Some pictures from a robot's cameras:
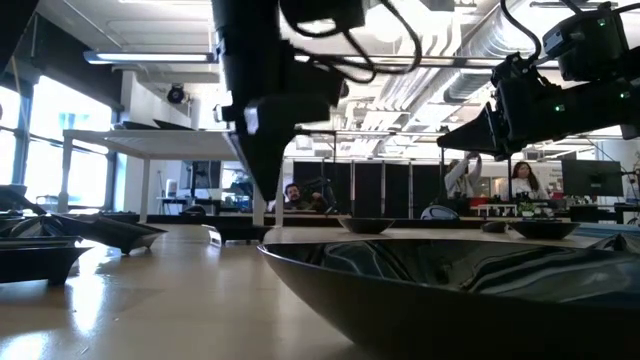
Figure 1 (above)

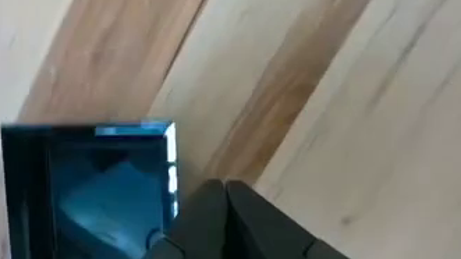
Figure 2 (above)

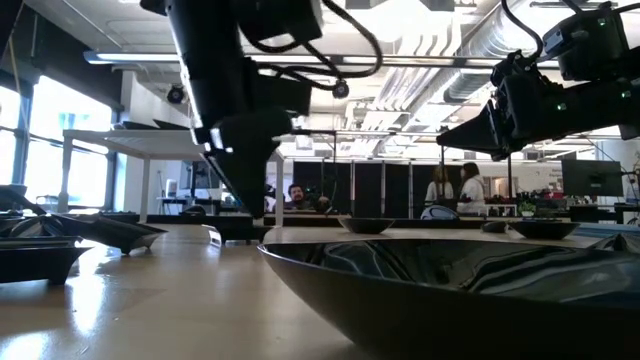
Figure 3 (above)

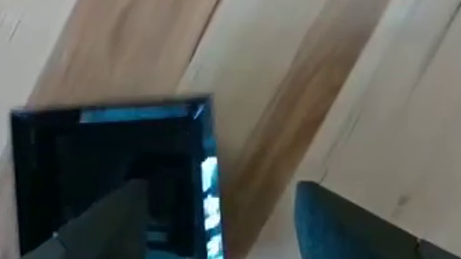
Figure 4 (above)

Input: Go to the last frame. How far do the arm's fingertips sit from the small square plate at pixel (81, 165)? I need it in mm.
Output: 54mm
